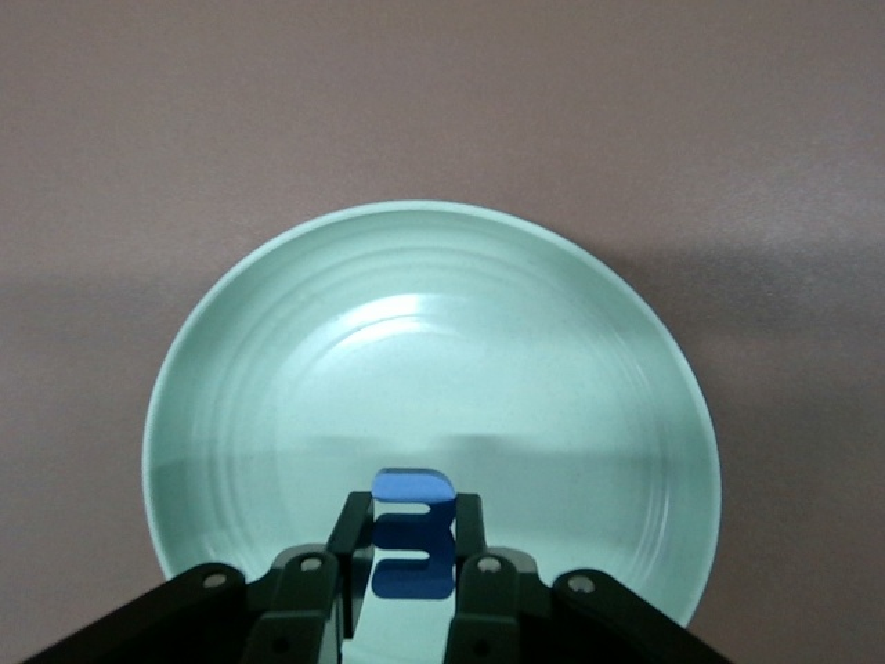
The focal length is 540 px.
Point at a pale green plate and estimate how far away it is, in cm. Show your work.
Pixel: (447, 338)
Endpoints: (161, 374), (711, 426)
Apparent span = √((711 − 161)² + (426 − 374)²) = 552 px
Actual span ≈ 18.6 cm
Distance = focal length × actual span / apparent span = 540 × 18.6 / 552 = 18.2 cm
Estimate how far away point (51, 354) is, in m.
0.221
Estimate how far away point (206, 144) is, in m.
0.204
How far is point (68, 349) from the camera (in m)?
0.220
